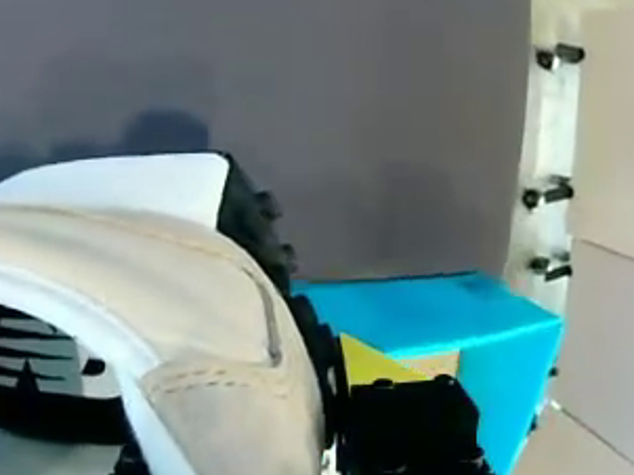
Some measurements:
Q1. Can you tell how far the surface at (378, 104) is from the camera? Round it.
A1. around 15 inches

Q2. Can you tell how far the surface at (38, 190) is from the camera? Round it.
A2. around 4 inches

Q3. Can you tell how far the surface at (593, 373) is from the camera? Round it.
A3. around 58 inches

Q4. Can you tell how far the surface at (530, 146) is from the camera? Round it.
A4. around 56 inches

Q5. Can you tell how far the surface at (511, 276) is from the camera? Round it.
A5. around 62 inches

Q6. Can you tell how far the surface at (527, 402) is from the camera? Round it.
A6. around 16 inches

